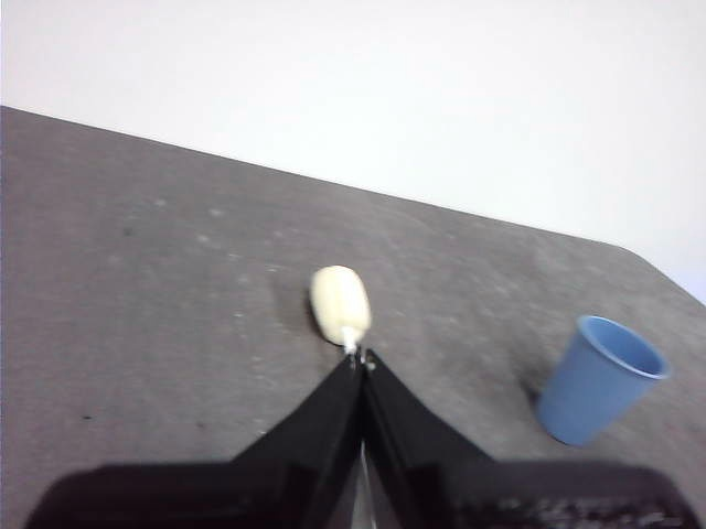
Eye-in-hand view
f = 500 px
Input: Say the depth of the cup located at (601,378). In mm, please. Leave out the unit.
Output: 445
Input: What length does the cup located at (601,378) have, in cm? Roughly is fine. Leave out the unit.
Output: 13
